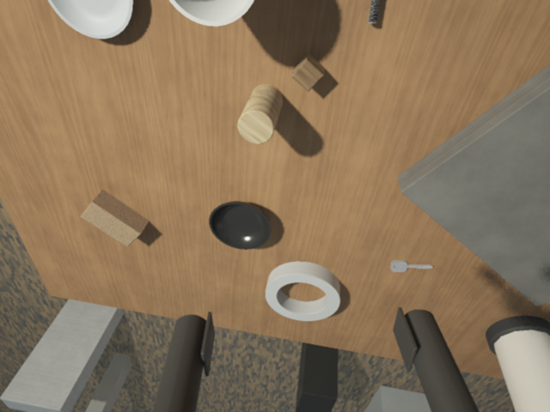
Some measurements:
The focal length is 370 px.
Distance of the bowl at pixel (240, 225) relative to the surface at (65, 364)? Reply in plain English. Straight-line distance, the surface at (65, 364) to the bowl at pixel (240, 225): 193.6 cm.
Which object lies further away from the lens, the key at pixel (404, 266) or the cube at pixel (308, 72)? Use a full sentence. Comparing how far the key at pixel (404, 266) and the cube at pixel (308, 72) are from the camera, the farther is the key.
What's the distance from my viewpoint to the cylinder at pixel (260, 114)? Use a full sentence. From the lens, the cylinder at pixel (260, 114) is about 31.7 cm away.
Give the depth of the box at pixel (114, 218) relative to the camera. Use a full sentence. Relative to the camera, the box at pixel (114, 218) sits at a depth of 47.8 cm.
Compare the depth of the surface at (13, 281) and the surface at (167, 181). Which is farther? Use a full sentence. Between the surface at (13, 281) and the surface at (167, 181), the more distant from the lens is the surface at (13, 281).
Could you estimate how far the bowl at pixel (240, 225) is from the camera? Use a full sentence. From the lens, the bowl at pixel (240, 225) is about 48.6 cm away.
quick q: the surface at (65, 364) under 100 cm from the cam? No
